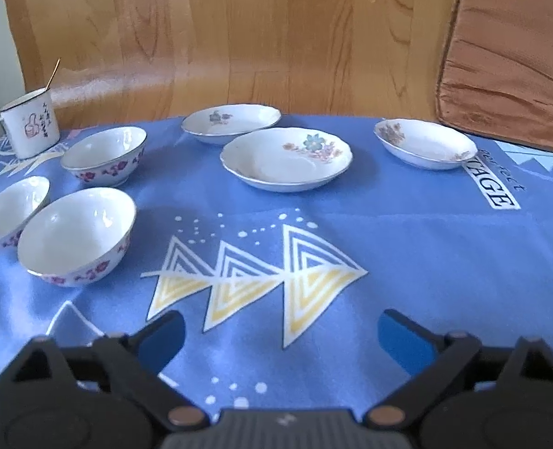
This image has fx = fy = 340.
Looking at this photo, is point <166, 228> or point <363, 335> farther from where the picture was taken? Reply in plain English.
Of the two, point <166, 228> and point <363, 335>, the farther is point <166, 228>.
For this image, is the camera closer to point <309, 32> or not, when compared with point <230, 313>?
no
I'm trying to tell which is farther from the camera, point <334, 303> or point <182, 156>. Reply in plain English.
Between point <334, 303> and point <182, 156>, the object deeper in the scene is point <182, 156>.
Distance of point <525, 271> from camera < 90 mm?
no
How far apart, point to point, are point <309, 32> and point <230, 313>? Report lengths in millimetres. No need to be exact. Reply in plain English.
Measured point to point, point <309, 32> and point <230, 313> are 408 mm apart.
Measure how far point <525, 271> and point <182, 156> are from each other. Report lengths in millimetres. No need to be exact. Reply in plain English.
Measured in 3D, the distance from point <525, 271> to point <182, 156> is 338 mm.
